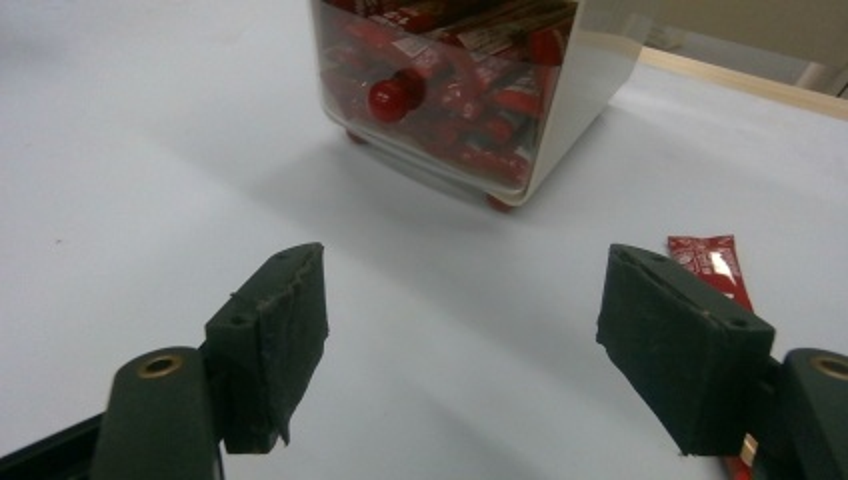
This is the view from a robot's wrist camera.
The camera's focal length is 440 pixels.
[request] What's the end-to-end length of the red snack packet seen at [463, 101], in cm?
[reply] 2.4 cm
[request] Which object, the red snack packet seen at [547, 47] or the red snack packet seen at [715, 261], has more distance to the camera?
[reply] the red snack packet seen at [715, 261]
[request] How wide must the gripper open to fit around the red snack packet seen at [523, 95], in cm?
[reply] 1.6 cm
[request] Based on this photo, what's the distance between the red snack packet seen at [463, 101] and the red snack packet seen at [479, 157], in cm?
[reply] 2.5 cm
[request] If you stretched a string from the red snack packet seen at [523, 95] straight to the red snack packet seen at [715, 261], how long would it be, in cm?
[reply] 11.0 cm
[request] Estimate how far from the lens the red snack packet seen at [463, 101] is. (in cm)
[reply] 18.0 cm
